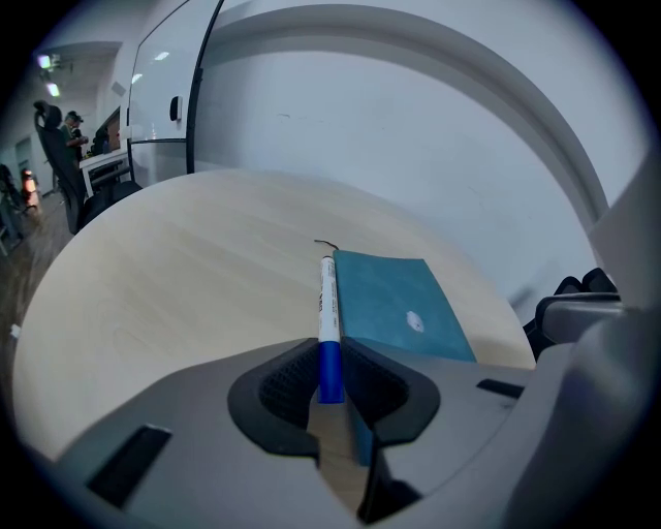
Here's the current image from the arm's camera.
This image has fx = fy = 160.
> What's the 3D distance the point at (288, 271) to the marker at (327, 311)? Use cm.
7.1
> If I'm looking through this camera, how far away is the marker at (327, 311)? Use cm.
13.3
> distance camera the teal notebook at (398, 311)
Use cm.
15.4
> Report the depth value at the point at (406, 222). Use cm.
47.3
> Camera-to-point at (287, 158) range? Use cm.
69.8
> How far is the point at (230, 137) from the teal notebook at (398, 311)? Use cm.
117.9
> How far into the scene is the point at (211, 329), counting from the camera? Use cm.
10.4
